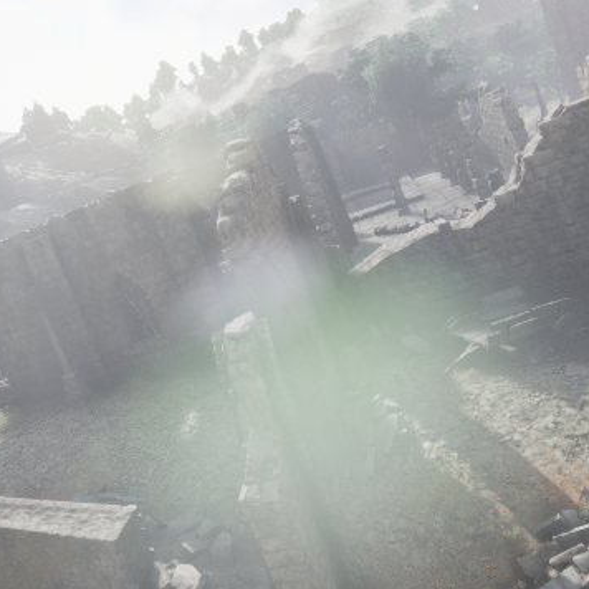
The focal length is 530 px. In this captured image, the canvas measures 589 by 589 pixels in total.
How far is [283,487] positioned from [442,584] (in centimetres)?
407

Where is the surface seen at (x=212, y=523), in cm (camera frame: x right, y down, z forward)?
(-188, 485, 1210)

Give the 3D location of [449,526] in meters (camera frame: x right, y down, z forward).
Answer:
(2.77, 4.24, 11.20)

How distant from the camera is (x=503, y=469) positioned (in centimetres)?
1199

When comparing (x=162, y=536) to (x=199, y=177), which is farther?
(x=199, y=177)

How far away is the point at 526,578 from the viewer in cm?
1014

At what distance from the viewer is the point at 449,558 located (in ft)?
35.1

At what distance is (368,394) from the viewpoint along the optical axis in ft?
51.6

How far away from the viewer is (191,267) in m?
18.6

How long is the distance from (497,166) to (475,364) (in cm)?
2070

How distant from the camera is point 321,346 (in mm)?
13850

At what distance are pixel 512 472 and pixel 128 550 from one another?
771 centimetres

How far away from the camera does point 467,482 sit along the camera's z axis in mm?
11493

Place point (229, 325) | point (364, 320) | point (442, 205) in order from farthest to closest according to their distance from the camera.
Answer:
point (442, 205) → point (364, 320) → point (229, 325)

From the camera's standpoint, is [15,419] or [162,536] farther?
[15,419]

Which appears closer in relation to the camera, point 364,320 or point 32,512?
point 32,512

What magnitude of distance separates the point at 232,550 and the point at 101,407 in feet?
31.1

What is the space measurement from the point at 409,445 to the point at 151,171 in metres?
56.6

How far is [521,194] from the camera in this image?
17.1 metres

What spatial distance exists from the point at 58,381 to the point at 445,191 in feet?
77.3

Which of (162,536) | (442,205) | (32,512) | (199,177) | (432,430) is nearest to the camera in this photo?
(32,512)

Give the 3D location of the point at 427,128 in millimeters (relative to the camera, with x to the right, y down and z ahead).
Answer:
(10718, -13947, 44148)

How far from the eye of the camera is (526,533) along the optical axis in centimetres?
1073
